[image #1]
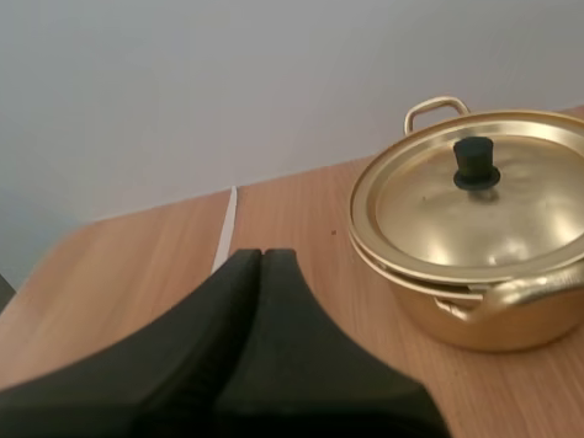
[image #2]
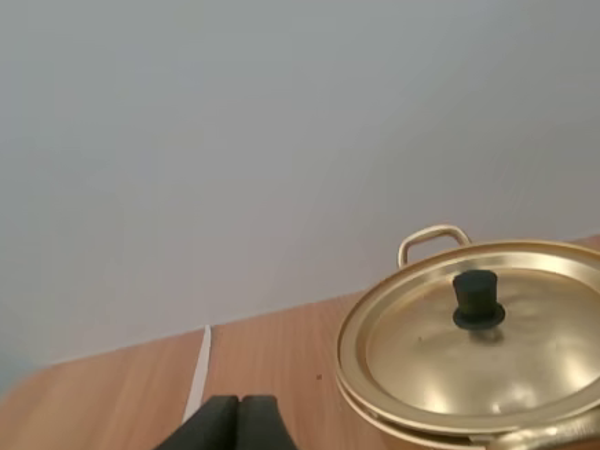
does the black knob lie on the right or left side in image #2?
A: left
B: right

B

